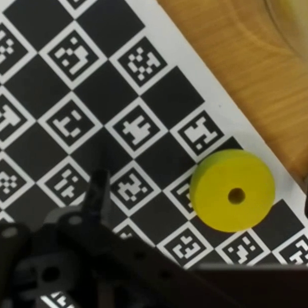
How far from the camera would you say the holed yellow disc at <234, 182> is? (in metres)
0.156 m, roughly.
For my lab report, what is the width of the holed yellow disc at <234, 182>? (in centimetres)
That'd be about 3.7 cm.
